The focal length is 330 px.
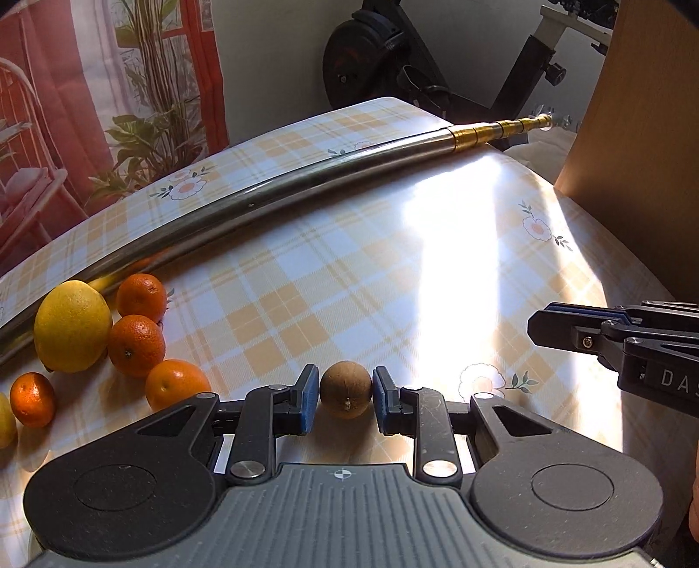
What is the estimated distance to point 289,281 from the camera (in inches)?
8.50

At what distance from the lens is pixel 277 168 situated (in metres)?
0.300

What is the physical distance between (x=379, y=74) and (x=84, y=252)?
0.979 meters

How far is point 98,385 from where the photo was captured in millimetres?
165

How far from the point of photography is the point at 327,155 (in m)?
0.312

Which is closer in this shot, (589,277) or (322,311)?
(322,311)

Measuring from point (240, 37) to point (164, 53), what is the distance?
1.782ft

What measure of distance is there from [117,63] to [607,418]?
0.880 meters

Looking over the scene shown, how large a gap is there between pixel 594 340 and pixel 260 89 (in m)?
1.352

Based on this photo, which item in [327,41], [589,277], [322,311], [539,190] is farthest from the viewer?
[327,41]

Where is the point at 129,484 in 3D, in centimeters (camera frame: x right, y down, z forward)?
(-4.4, 3.8, 4.7)

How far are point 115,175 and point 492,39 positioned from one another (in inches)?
44.99

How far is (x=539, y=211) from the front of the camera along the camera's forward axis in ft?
0.883

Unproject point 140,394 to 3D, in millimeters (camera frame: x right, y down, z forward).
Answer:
(-124, 60, 165)

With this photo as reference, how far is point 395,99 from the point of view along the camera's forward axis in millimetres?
427

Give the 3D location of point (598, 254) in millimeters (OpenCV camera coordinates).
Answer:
(243, -39, 240)

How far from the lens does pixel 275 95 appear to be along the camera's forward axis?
1.131 m

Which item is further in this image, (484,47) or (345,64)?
(345,64)

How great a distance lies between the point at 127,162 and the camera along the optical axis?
0.572 metres

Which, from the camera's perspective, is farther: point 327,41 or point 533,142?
point 327,41

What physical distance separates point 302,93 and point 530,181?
1209 mm

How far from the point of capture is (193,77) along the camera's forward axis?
61.1 centimetres

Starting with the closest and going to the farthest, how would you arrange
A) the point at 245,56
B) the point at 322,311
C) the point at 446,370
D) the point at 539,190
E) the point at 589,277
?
the point at 446,370 → the point at 322,311 → the point at 589,277 → the point at 539,190 → the point at 245,56
